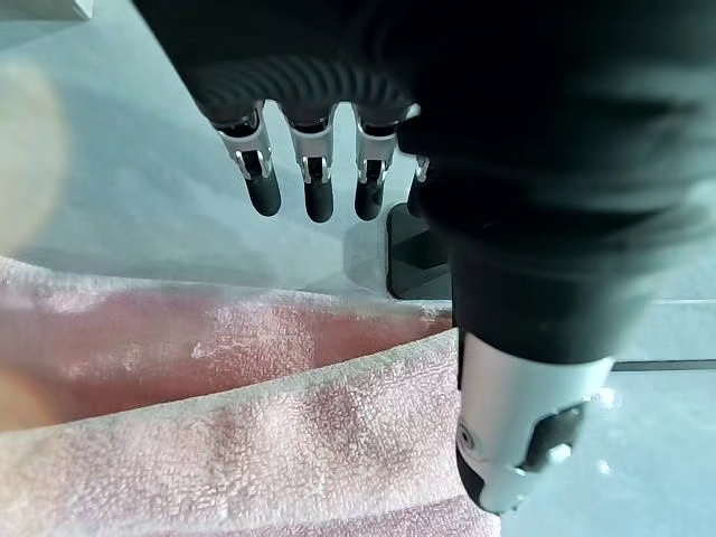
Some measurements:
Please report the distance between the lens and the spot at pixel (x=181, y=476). 5.5 inches
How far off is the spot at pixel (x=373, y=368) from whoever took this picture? 6.4 inches
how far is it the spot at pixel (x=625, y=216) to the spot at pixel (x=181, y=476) 6.4 inches
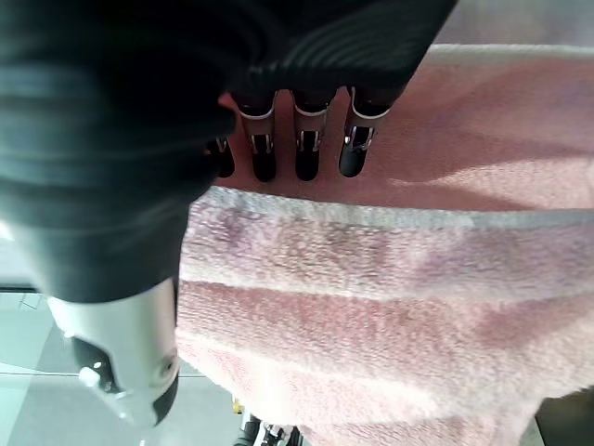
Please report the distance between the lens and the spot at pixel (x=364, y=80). 3.0 inches
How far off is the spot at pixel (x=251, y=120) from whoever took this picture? 4.2 inches
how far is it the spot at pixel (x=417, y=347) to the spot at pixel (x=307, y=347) 1.6 inches
